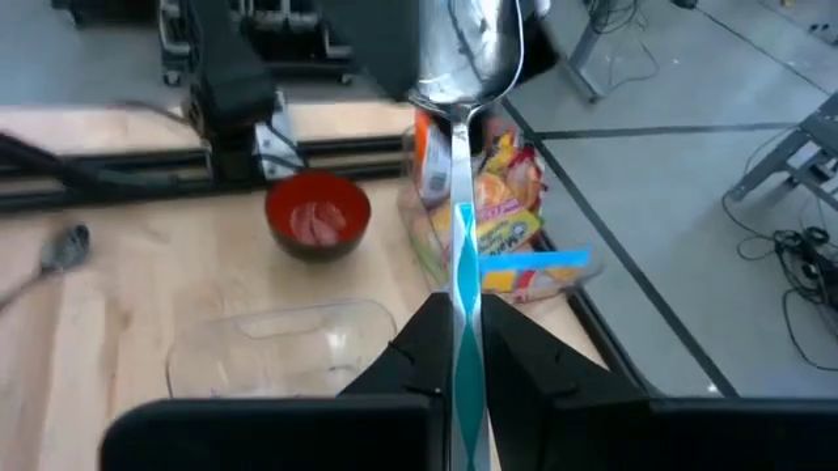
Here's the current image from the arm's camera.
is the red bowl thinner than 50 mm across No.
